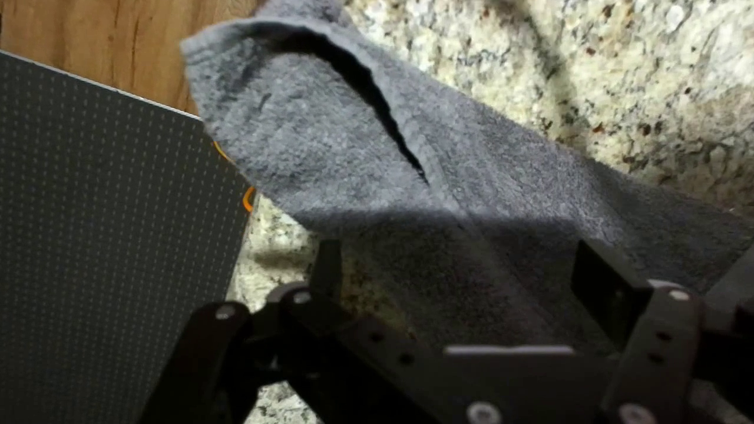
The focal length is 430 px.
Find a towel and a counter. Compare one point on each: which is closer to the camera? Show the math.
Towel: at (330, 129), depth ≈ 17.2 cm
Counter: at (642, 65), depth ≈ 23.4 cm
Comparison: 17.2 < 23.4
Closer to the camera: towel
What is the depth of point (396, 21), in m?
0.222
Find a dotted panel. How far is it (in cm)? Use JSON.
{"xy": [106, 236], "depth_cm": 118.7}
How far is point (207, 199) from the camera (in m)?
1.160
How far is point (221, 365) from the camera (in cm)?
8.8
